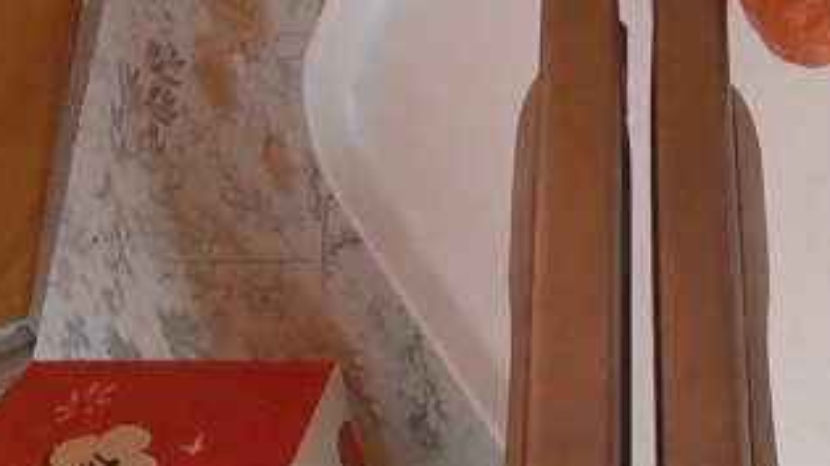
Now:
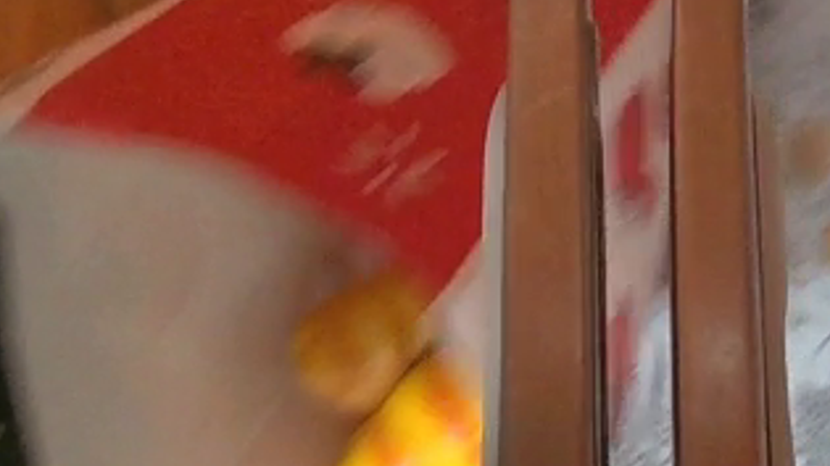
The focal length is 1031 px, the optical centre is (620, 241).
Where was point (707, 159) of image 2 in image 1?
moved
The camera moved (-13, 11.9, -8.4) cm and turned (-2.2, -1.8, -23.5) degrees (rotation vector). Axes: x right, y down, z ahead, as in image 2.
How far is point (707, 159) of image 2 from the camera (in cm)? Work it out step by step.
In image 1: it moved, so can't triangulate
Estimated depth ≈ 8.6 cm
